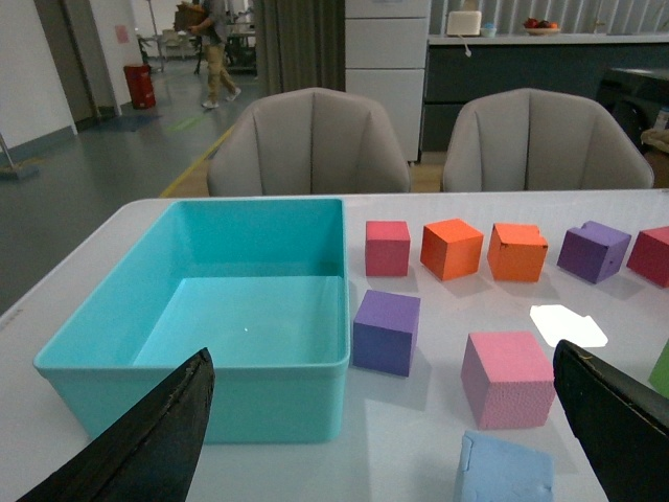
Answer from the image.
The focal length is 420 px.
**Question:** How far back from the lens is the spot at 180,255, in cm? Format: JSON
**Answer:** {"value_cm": 58.3}

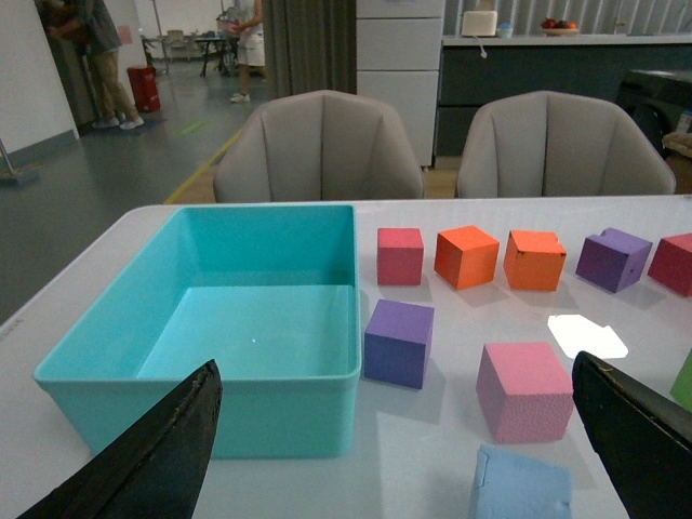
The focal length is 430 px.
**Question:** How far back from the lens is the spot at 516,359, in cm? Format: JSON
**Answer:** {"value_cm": 36.9}

